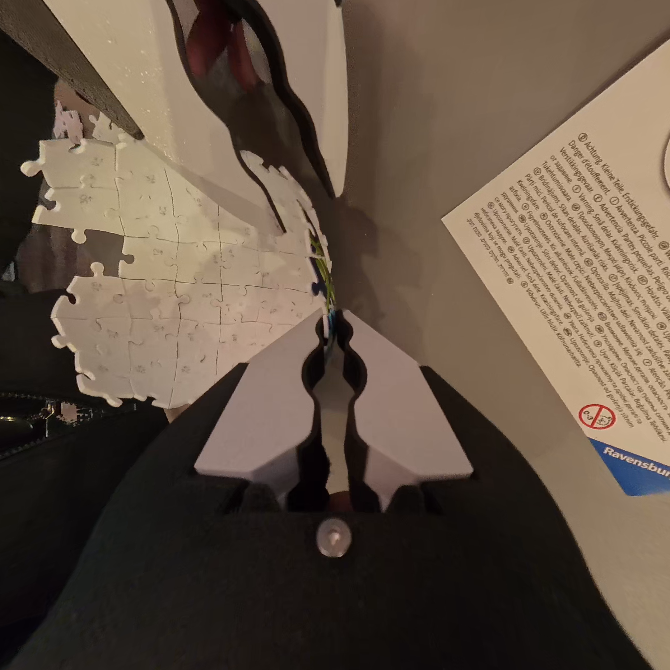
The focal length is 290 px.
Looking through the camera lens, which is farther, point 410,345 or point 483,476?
point 410,345

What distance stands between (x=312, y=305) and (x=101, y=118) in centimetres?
12.9

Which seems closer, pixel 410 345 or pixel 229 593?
pixel 229 593

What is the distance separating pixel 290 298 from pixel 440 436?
123mm

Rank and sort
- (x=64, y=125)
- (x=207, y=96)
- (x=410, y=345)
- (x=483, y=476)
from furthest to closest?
(x=64, y=125) > (x=207, y=96) > (x=410, y=345) > (x=483, y=476)

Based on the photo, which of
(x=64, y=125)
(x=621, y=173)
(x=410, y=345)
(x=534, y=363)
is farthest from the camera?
(x=64, y=125)

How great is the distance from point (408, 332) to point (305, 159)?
0.12 meters

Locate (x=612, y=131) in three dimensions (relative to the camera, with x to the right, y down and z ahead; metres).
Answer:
(0.100, -0.073, 0.105)

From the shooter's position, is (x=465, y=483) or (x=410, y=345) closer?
(x=465, y=483)

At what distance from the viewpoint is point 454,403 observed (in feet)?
0.27

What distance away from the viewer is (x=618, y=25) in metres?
0.10

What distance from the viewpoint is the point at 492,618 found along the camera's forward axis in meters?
0.04

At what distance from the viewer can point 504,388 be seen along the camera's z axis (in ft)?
0.47

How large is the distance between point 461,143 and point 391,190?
3.5 cm

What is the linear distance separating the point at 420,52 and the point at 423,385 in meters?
0.15

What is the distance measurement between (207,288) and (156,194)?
0.178ft

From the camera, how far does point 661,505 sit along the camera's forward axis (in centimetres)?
12.2

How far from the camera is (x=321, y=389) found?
0.665 ft

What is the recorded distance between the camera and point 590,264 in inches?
4.61

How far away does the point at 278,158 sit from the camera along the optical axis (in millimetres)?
178

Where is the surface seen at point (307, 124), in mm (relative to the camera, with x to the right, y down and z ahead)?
(-10, -76, 105)

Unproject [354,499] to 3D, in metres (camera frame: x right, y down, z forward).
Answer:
(0.014, 0.117, 0.204)

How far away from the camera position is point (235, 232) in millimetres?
168
